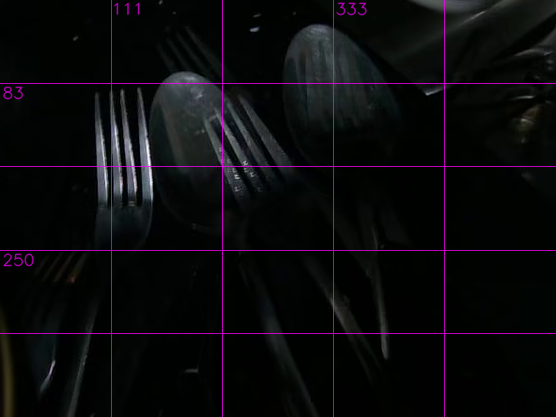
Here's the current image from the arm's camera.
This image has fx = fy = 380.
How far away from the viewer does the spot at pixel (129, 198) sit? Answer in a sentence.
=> In camera coordinates, the spot at pixel (129, 198) has a depth of 14.2 cm.
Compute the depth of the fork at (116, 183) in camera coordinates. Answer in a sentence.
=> In camera coordinates, the fork at (116, 183) has a depth of 14.7 cm.
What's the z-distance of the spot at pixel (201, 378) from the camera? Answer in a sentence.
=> From where the picture was taken, the spot at pixel (201, 378) is about 6.6 cm away.
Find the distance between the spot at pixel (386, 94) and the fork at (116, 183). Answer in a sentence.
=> The straight-line distance between the spot at pixel (386, 94) and the fork at (116, 183) is 10.4 cm.
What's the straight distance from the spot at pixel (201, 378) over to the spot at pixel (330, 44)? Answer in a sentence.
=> The actual distance between the spot at pixel (201, 378) and the spot at pixel (330, 44) is close to 11.7 cm.
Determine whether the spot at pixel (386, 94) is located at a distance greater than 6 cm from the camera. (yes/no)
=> Yes
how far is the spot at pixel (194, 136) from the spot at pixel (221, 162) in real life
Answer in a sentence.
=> Taking depth into account, the spot at pixel (221, 162) and the spot at pixel (194, 136) are 1.5 cm apart.
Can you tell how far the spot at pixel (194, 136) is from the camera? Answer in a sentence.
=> The estimated depth of the spot at pixel (194, 136) from the camera is 13.4 cm.
